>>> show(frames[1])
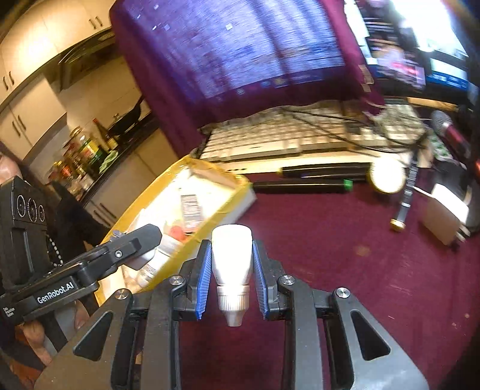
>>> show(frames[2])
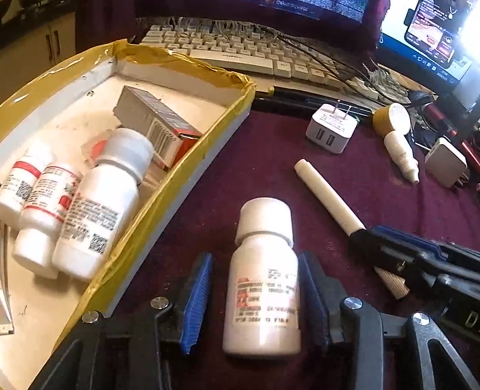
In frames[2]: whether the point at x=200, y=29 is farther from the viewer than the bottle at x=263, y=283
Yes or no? Yes.
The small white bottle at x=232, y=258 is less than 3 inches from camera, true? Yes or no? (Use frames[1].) No.
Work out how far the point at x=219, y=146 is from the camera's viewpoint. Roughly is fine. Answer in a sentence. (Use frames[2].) The point at x=219, y=146 has a depth from the camera of 7 inches.
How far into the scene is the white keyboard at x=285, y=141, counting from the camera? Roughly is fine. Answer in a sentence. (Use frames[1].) Seen from the camera, the white keyboard at x=285, y=141 lies at a depth of 11 inches.
